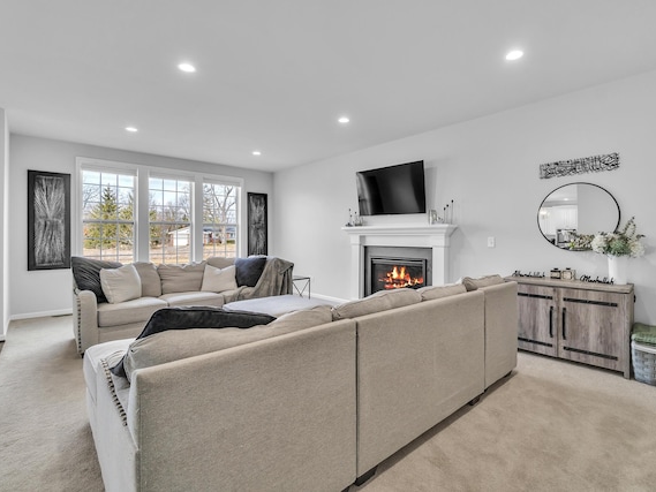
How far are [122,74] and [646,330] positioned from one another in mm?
5001

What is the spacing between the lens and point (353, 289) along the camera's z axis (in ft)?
18.8

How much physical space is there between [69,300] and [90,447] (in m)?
4.30

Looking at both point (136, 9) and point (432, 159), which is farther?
point (432, 159)

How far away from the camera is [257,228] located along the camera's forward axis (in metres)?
7.52

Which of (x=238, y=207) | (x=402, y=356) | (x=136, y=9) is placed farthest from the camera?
(x=238, y=207)

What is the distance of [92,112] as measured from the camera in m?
4.10

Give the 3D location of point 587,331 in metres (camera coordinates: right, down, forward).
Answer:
(2.32, 0.76, 3.03)

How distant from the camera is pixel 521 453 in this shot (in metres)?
1.86

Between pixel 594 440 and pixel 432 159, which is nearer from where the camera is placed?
pixel 594 440

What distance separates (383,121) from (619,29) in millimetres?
2371

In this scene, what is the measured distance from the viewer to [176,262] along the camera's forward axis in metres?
6.51

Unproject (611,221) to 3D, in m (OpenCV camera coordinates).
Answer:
(2.68, -0.23, 3.20)

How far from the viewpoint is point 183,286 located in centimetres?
465

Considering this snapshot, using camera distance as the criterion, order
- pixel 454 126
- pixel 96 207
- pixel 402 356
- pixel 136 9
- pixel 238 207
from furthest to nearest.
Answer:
pixel 238 207 → pixel 96 207 → pixel 454 126 → pixel 136 9 → pixel 402 356

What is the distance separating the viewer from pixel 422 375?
1.94m

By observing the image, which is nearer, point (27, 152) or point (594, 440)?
point (594, 440)

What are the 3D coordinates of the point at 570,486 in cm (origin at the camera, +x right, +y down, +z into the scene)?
(115, 114, 161)

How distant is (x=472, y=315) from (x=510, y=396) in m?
0.76

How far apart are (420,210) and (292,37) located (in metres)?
2.89

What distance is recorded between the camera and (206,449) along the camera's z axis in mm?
1157

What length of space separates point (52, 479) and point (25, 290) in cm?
452

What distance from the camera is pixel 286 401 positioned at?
1353 mm
